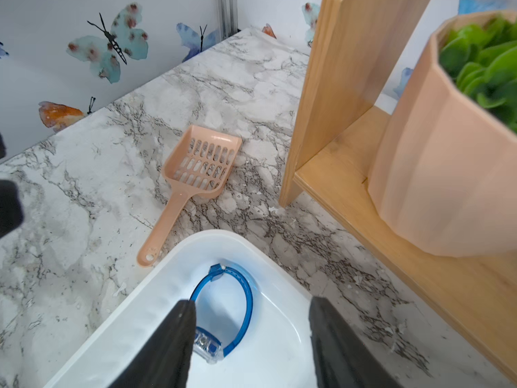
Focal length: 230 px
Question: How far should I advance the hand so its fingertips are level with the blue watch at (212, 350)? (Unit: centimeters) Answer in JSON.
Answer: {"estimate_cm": 5.0}

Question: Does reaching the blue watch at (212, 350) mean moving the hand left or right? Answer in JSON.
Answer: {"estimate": "left"}

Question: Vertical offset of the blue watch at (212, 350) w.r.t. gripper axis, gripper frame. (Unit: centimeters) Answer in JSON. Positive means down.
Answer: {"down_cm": 11.4}

